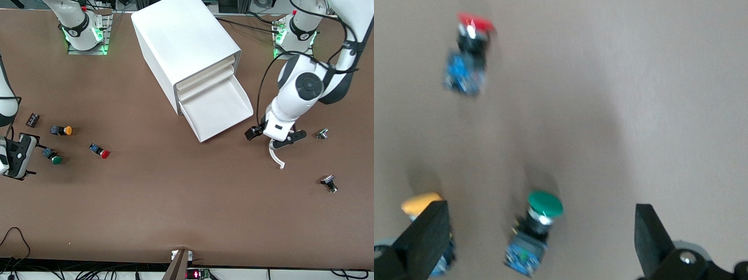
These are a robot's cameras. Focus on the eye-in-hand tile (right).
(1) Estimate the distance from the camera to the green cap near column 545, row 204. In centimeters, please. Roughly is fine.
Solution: 33
